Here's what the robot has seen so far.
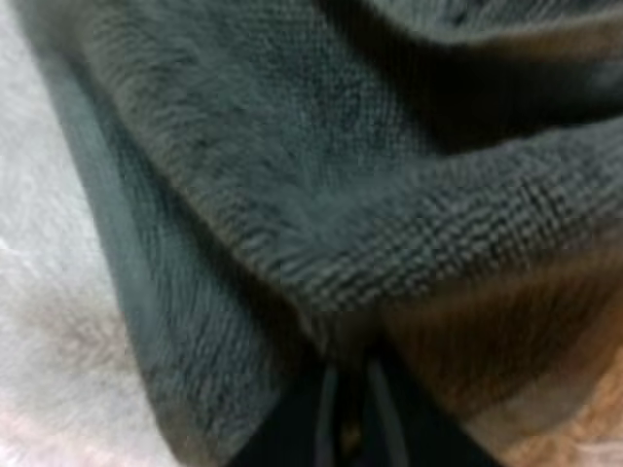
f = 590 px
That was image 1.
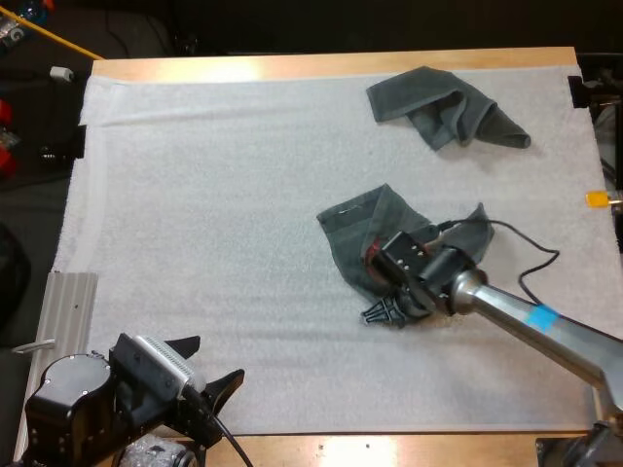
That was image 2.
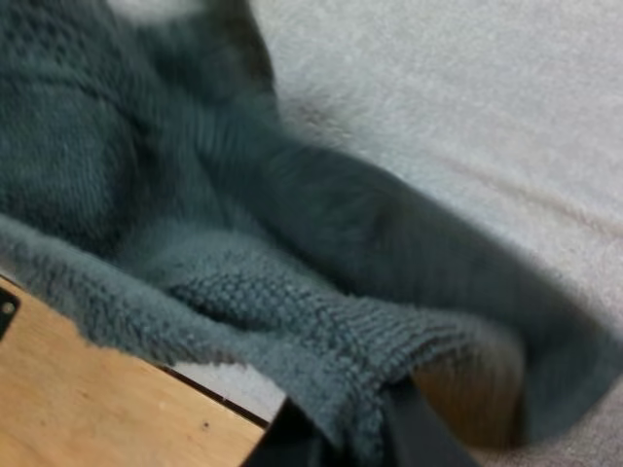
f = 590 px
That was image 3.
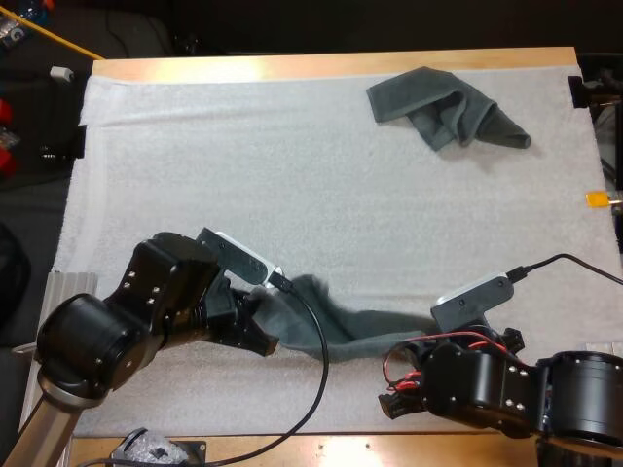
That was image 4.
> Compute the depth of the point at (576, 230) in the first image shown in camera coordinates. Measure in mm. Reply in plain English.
From where the picture was taken, the point at (576, 230) in the first image shown is about 136 millimetres away.
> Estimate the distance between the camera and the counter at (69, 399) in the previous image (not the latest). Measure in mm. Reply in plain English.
From the lens, the counter at (69, 399) in the previous image (not the latest) is about 432 millimetres away.
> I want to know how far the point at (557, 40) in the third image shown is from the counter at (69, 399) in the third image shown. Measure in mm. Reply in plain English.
From the point at (557, 40) in the third image shown to the counter at (69, 399) in the third image shown it is 428 millimetres.
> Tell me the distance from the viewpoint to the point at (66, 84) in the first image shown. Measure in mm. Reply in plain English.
The z-distance from the camera to the point at (66, 84) in the first image shown is 174 millimetres.
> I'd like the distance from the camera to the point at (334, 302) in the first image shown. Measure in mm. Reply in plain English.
The depth at the point at (334, 302) in the first image shown is 132 millimetres.
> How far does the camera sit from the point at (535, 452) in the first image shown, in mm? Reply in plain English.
Judging by eye, the point at (535, 452) in the first image shown is 174 millimetres from the camera.
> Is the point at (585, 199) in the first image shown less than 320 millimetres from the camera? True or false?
true
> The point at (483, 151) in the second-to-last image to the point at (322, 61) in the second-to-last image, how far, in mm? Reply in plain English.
The Euclidean distance from the point at (483, 151) in the second-to-last image to the point at (322, 61) in the second-to-last image measures 141 millimetres.
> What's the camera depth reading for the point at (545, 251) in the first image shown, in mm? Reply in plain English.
The camera sees the point at (545, 251) in the first image shown at a depth of 136 millimetres.
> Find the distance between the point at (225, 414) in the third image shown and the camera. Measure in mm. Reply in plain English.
The point at (225, 414) in the third image shown is at a depth of 410 millimetres.
